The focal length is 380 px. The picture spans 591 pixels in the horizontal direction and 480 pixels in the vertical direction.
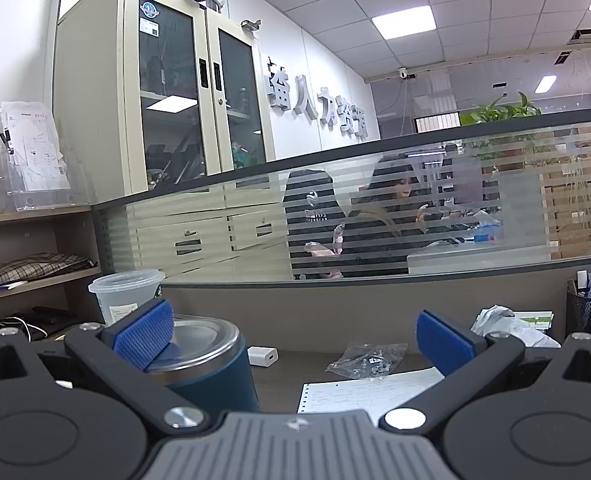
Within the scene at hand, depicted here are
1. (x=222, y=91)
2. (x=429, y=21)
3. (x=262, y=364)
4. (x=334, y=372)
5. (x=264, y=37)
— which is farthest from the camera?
(x=429, y=21)

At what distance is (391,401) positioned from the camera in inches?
17.05

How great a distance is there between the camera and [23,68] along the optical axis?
36.77 inches

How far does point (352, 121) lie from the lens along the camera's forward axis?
382.6 cm

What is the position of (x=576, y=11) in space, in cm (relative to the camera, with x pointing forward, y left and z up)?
(244.7, -281.9, 221.4)

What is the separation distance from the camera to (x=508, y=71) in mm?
3982

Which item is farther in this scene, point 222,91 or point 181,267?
point 222,91

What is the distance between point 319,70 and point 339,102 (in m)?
0.44

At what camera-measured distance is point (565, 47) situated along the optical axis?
3328 millimetres

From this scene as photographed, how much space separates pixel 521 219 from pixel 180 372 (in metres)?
0.51

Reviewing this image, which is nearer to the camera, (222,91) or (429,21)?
(222,91)

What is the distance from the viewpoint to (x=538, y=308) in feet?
1.50

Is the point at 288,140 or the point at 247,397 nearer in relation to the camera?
the point at 247,397

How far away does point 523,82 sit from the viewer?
394.8cm

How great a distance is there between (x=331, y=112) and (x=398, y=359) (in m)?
3.12

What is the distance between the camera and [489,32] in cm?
321.0

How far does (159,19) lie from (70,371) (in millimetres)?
1222

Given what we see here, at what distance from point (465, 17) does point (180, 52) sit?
3074 millimetres

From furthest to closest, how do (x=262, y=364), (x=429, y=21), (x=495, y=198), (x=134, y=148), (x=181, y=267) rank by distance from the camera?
(x=429, y=21) → (x=134, y=148) → (x=181, y=267) → (x=262, y=364) → (x=495, y=198)

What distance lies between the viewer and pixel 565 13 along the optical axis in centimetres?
251.8

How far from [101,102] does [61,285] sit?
572 millimetres

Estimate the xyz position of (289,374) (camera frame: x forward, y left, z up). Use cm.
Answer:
(56.9, 1.0, -21.1)

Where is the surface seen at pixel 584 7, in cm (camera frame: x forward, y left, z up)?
(231.4, -283.1, 220.1)
